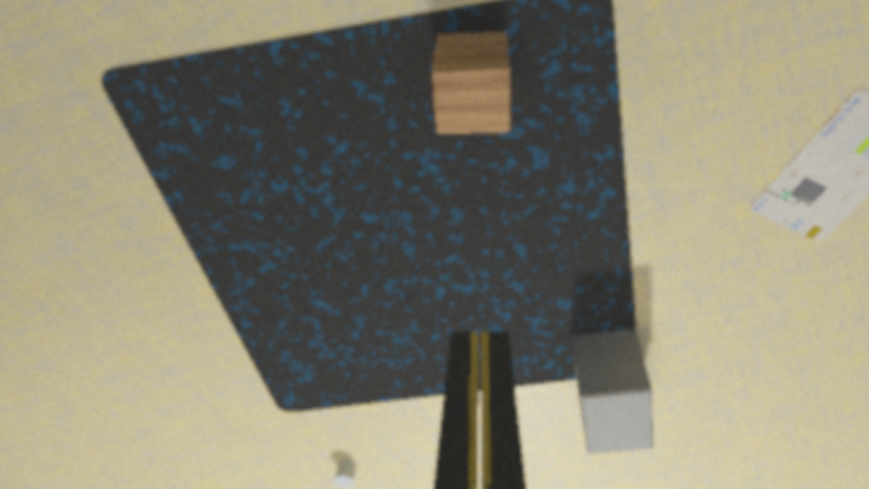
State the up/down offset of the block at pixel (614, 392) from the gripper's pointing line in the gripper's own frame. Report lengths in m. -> down 0.183 metres
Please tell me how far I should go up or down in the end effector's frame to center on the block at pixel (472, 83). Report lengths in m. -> up 0.016 metres
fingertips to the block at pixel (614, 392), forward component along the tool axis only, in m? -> 0.142 metres
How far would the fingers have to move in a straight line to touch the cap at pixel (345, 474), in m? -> 0.386 metres
